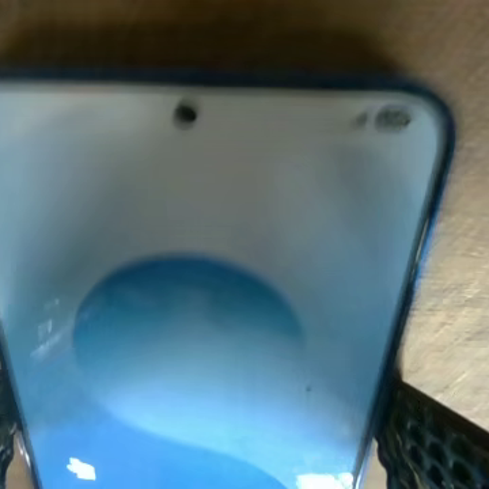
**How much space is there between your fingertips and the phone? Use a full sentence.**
Right now, the phone is 0.047 m from the gripper tips.

